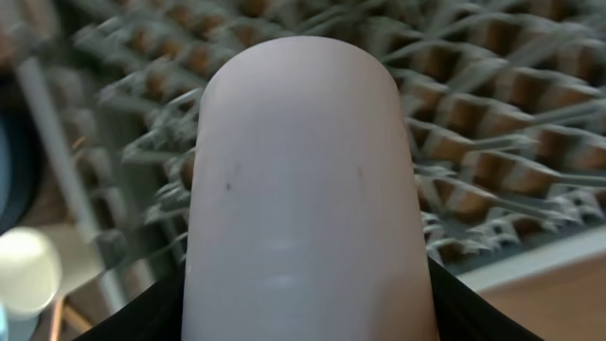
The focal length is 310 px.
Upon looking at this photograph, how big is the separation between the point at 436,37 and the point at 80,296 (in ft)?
1.572

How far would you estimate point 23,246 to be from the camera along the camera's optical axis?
0.272 m

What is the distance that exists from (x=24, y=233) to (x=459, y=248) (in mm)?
392

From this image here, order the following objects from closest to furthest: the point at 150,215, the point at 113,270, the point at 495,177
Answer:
1. the point at 113,270
2. the point at 495,177
3. the point at 150,215

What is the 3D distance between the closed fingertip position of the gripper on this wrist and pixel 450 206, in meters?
0.232

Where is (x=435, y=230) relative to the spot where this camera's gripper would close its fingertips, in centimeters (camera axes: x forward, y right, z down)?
(18.5, 12.4, 2.1)

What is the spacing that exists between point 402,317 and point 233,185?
0.046 meters

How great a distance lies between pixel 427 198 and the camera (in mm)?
282

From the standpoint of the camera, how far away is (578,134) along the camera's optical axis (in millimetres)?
261

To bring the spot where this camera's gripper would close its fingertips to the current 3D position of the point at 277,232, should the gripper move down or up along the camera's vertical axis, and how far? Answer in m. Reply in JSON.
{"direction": "up", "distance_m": 0.022}

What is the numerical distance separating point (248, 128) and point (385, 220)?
0.038 m

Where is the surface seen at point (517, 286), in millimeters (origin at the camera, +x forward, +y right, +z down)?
(277, 197, 107)

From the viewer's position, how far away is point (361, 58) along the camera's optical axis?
0.085 metres

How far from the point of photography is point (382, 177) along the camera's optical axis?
0.241 feet

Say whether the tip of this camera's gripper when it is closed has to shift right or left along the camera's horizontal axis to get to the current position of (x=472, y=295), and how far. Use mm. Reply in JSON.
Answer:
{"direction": "right", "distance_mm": 38}

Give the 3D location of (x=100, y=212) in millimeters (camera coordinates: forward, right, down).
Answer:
(259, -169, 37)

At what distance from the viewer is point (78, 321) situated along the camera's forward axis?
1.182 ft

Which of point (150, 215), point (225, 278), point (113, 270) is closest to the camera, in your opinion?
point (225, 278)

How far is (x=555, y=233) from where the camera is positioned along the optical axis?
260 millimetres

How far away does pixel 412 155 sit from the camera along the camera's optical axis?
0.939 feet

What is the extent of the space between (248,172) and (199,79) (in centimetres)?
28.2

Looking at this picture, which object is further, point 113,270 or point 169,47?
point 169,47

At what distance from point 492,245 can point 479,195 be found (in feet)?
0.151

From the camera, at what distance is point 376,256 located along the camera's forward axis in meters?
0.065

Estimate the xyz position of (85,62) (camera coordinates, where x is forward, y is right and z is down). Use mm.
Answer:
(306, -216, -108)

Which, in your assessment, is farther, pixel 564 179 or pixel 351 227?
pixel 564 179

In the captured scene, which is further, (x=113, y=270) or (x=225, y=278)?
(x=113, y=270)
